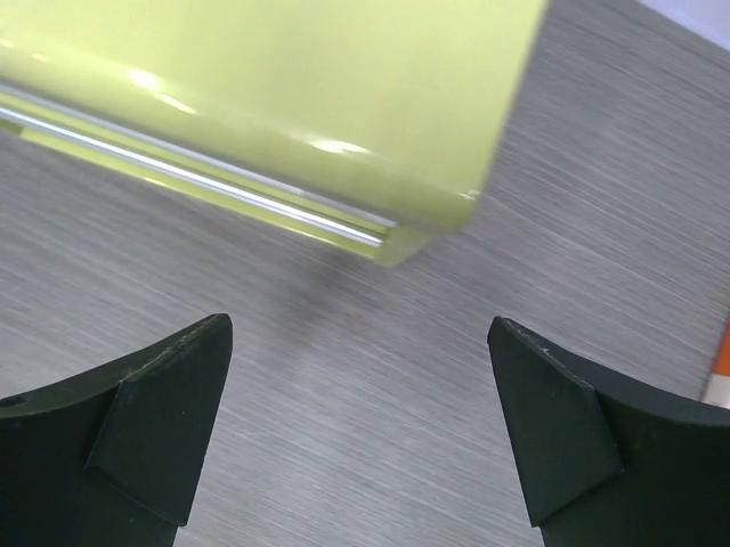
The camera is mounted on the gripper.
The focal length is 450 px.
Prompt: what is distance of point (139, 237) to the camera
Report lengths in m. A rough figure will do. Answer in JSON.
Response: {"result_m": 0.31}

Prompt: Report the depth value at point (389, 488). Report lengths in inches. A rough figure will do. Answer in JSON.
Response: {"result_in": 12}

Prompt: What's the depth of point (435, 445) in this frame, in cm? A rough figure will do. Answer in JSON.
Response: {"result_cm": 31}

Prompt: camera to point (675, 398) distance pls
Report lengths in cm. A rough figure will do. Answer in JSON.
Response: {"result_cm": 8}

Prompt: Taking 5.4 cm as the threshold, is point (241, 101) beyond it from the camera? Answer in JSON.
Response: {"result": true}

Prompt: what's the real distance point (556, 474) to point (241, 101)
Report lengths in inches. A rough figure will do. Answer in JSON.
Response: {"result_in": 5}

